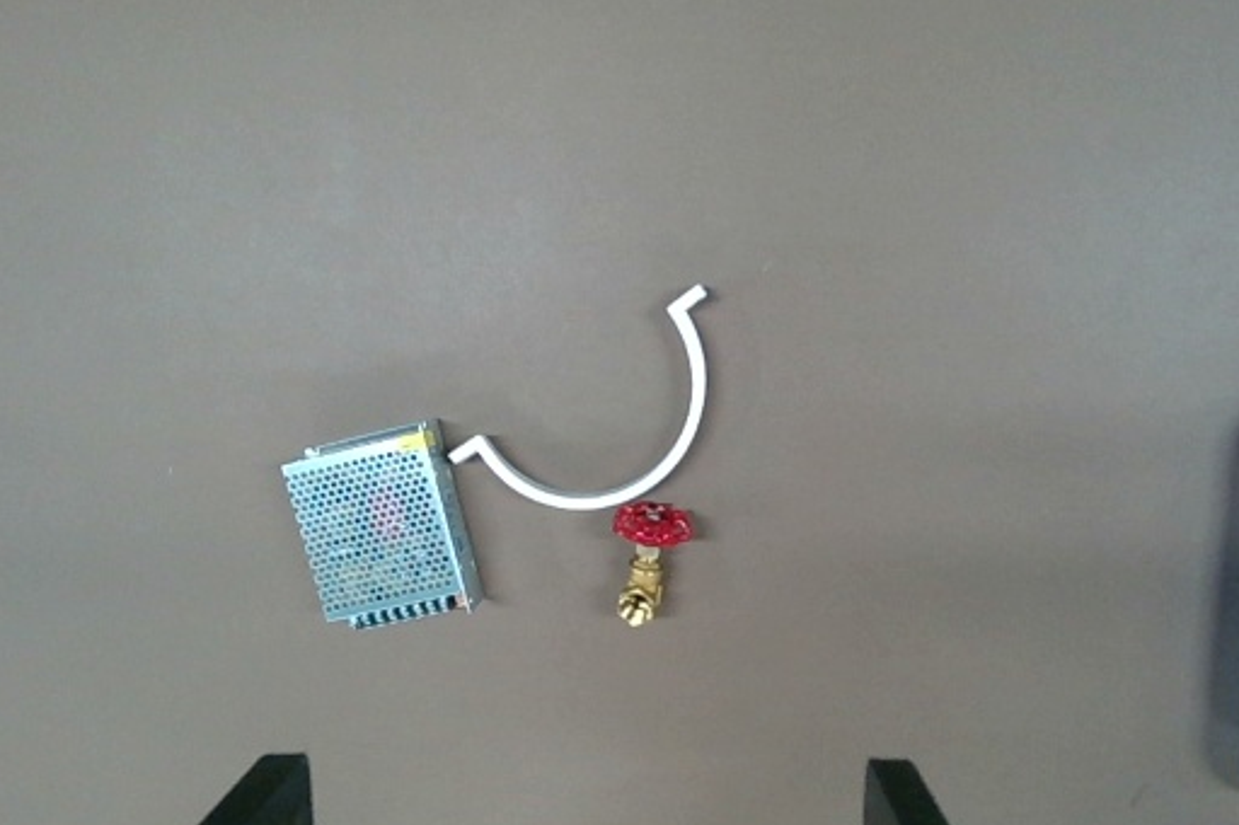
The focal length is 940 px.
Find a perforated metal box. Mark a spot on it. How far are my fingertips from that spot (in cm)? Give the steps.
Where the fingertips would meet: at (587, 810), depth ≈ 16.4 cm
Perforated metal box: at (378, 511), depth ≈ 61.0 cm
Ahead = object depth - fingertip depth = 61.0 - 16.4 = 44.6 cm
Right of the fingertips ≈ -16.4 cm
Down from the fingertips ≈ -2.6 cm
Straight-line distance = sqrt(ahead^2 + right^2 + down^2) = sqrt(44.6^2 + (-16.4)^2 + (-2.6)^2) = 47.6 cm
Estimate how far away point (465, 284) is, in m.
0.62
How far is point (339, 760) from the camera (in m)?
0.68
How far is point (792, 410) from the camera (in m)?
0.62
